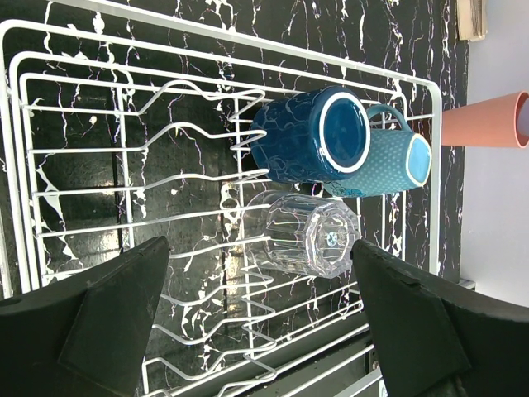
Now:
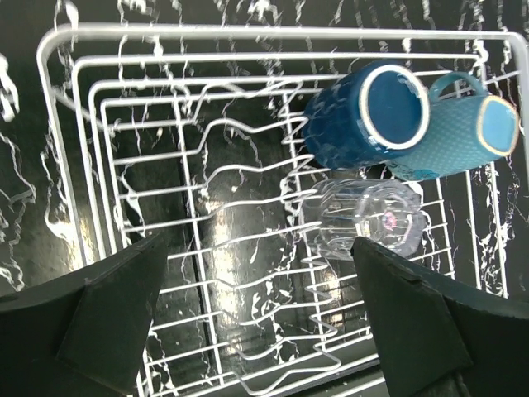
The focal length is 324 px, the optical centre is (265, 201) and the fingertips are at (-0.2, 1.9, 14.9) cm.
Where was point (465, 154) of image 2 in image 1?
[392, 181]
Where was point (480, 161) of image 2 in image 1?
[401, 188]
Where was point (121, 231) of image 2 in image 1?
[37, 235]
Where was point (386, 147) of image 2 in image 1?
[336, 170]
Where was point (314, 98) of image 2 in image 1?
[265, 109]
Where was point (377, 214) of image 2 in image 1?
[324, 231]
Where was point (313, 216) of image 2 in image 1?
[253, 225]
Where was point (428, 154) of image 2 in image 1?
[361, 176]
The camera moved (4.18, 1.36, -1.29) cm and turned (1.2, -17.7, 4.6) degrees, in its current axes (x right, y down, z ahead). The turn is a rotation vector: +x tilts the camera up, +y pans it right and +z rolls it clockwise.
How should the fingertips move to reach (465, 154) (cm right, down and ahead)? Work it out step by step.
Same point in image 1: (392, 181)
Lens distortion: small
Corrected for the turn = (392, 181) rotated by (-1.2, 17.7, -4.6) degrees = (526, 168)
Shift in x = 526 - 465 = 61 px
Pixels from centre = 526 - 265 = 261 px
Depth = (focal length * move right - pixels from centre * move ahead) / shift = (324 * 4.18 - 261 * (-1.29)) / 61 = (1354.32 - (-336.69)) / 61 = 1691.01 / 61 = 27.7 cm
Right of the camera: about 17.4 cm
Down from the camera: about -4.1 cm
Offset = (right, down, depth) - fingertips = (17.4, -4.1, 27.7) - (-0.2, 1.9, 14.9) = (17.6, -6.0, 12.8) cm
Would the fingertips close on that exact spot? no
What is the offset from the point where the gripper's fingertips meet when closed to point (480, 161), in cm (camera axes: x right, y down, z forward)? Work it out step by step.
Same point in image 1: (401, 188)
Lens distortion: small
Corrected for the turn = (401, 188) rotated by (-1.2, 17.7, -4.6) degrees = (539, 175)
Shift in x = 539 - 480 = 59 px
Pixels from centre = 539 - 265 = 274 px
Depth = (focal length * move right - pixels from centre * move ahead) / shift = (324 * 4.18 - 274 * (-1.29)) / 59 = (1354.32 - (-353.46)) / 59 = 1707.78 / 59 = 28.9 cm
Right of the camera: about 19.5 cm
Down from the camera: about -3.6 cm
Offset = (right, down, depth) - fingertips = (19.5, -3.6, 28.9) - (-0.2, 1.9, 14.9) = (19.7, -5.5, 14.0) cm
Would the fingertips close on that exact spot? no
